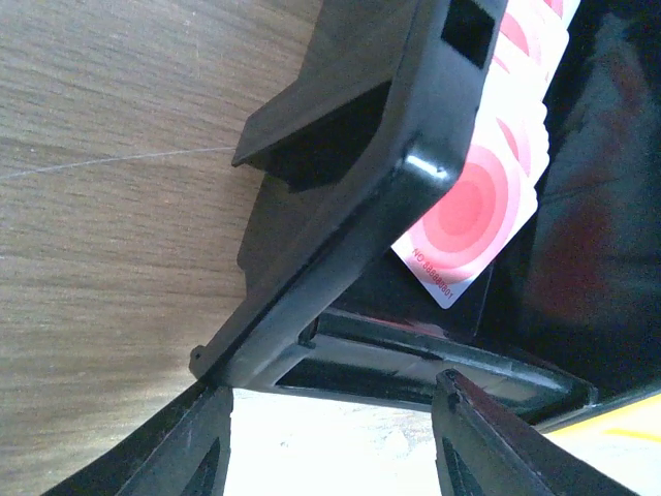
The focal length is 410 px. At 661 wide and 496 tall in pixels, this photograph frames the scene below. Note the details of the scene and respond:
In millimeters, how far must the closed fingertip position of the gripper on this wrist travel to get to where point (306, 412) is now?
35

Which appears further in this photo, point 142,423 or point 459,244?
point 459,244

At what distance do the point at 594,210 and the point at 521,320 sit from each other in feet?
0.144

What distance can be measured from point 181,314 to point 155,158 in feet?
0.134

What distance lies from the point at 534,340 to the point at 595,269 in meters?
0.029

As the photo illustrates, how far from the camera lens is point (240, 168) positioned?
0.372 feet

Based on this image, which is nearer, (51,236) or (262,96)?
(51,236)

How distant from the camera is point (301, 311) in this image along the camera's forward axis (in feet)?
0.225

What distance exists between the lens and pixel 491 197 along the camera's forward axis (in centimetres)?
13.9

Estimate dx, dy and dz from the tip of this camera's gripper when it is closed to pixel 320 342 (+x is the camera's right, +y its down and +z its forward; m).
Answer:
(-0.002, -0.016, -0.014)

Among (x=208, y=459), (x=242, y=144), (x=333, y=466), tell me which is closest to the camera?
(x=208, y=459)

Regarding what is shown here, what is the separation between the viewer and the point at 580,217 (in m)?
0.135

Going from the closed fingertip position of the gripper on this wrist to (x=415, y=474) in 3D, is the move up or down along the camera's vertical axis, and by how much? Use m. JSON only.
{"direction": "down", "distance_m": 0.048}

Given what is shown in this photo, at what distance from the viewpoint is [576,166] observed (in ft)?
0.477

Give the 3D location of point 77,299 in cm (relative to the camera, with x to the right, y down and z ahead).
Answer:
(-6.0, 1.1, 9.5)

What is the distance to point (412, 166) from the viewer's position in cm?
4.8

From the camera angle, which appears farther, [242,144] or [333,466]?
[333,466]

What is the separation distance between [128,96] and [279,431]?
10.1 centimetres

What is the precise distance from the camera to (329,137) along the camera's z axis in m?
0.075

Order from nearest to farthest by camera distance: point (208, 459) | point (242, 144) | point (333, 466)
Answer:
point (208, 459)
point (242, 144)
point (333, 466)

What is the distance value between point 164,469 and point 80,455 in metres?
0.050

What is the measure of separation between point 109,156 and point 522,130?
13.1 centimetres

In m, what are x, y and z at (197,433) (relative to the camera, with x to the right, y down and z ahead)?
(-0.025, 0.034, 0.076)

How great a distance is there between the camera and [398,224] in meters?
0.054

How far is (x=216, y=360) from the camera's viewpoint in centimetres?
8.0

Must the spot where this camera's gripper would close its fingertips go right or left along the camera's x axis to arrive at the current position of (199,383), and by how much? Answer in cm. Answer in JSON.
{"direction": "left", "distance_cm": 2.8}

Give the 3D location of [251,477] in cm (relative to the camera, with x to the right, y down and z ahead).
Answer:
(-2.3, 6.6, 11.8)
